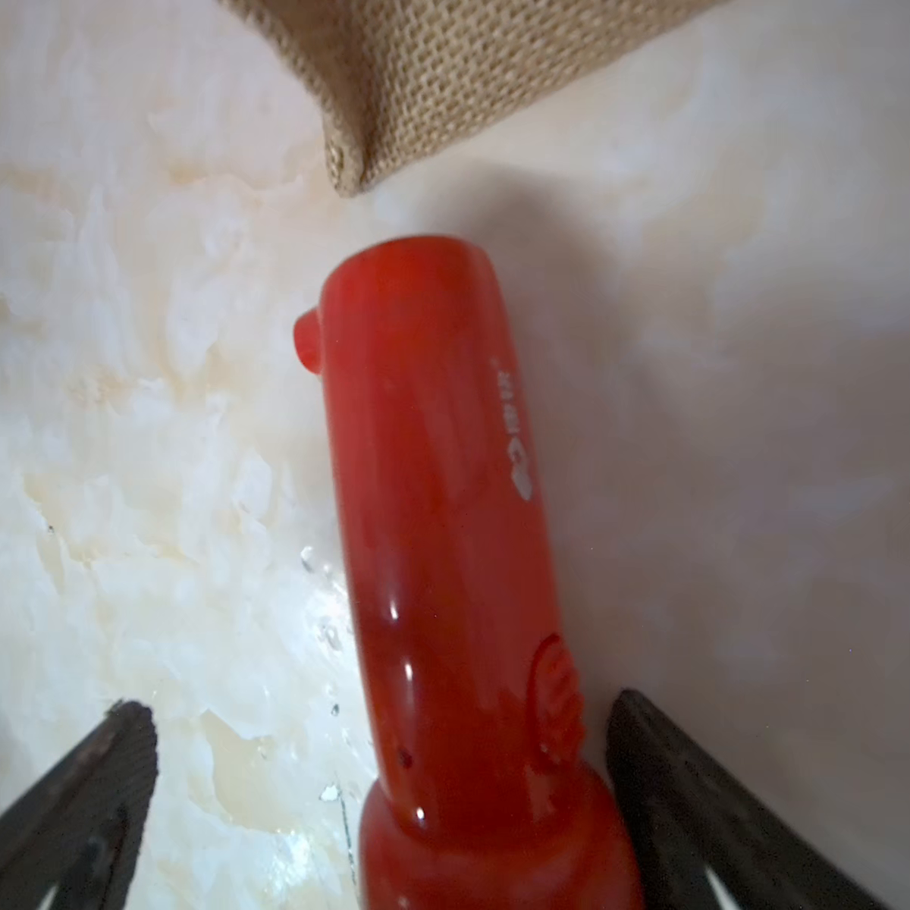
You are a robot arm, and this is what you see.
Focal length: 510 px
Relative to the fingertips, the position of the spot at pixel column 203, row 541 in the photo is higher.
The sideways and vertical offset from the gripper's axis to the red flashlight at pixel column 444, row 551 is 0.9 centimetres to the right and 3.9 centimetres up.
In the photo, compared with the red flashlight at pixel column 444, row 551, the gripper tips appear lower.
